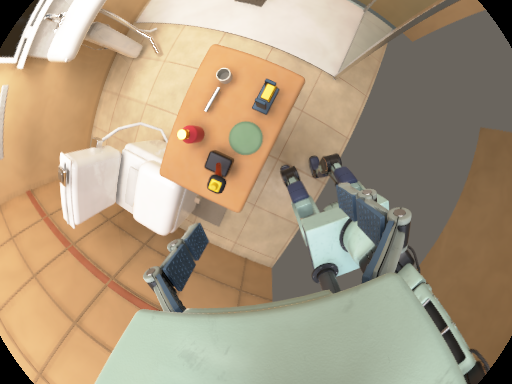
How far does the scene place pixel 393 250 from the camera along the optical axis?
66mm

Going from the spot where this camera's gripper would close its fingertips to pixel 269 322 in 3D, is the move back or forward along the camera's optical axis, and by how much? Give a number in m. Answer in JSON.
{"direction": "back", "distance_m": 0.132}

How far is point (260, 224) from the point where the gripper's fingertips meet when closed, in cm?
146.9

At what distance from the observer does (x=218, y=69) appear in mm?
537

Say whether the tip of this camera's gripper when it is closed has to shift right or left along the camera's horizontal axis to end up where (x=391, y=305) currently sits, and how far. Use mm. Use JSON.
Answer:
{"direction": "right", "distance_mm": 19}

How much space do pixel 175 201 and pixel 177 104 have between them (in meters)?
0.914

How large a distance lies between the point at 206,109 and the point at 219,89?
0.087 meters

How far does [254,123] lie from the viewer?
59.7 cm

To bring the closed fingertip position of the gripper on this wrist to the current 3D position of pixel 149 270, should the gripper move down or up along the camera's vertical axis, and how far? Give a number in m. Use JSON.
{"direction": "down", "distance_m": 0.034}

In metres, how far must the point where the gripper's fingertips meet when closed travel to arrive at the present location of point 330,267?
0.435

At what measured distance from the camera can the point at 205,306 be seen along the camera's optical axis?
1036mm

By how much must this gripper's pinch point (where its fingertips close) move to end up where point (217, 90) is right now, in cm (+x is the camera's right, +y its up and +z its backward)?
(-14.9, 38.3, -37.8)

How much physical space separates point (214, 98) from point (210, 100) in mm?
16

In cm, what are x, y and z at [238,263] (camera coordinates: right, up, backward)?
(-17.0, -69.6, -162.2)

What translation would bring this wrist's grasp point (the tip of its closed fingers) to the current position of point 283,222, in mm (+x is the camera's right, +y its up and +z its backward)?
(240, -256, -1424)

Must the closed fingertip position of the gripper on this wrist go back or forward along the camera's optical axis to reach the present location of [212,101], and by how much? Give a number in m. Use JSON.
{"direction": "forward", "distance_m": 0.394}

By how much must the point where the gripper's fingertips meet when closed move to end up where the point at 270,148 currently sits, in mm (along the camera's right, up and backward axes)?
(40, 181, -459)

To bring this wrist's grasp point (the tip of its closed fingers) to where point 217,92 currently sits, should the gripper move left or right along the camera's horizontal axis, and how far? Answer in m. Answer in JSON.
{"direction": "left", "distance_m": 0.149}

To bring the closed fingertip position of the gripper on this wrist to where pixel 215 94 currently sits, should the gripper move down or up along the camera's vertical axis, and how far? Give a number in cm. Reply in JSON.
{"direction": "up", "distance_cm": 36.9}

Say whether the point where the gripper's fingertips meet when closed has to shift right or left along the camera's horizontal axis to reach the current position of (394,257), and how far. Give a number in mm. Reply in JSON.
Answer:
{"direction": "right", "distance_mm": 54}
